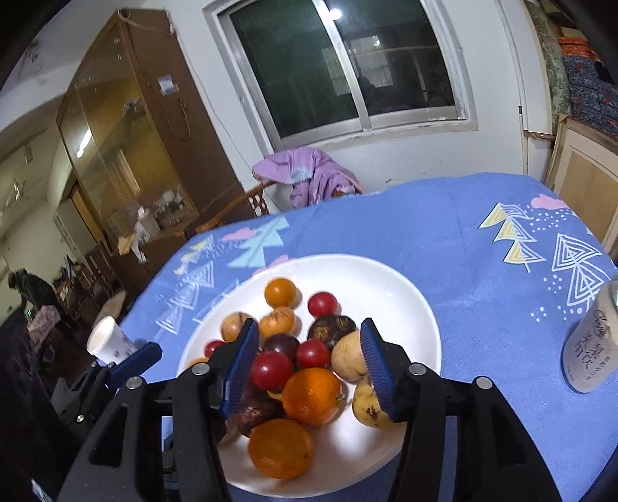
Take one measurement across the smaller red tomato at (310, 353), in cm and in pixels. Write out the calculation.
Real size ≈ 2.7 cm
Edge pixels: (296, 354), (330, 352)
Size in the image = sqrt((330 - 296)^2 + (354 - 352)^2) = 34 px
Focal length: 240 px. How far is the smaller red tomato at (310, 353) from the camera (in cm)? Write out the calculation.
Distance = focal length * real size / size in the image = 240 * 2.7 / 34 = 19.1 cm
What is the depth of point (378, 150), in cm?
106.6
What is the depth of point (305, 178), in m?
0.936
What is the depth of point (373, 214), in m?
0.378
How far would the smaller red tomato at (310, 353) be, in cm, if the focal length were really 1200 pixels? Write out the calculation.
Distance = focal length * real size / size in the image = 1200 * 2.7 / 34 = 95.3 cm
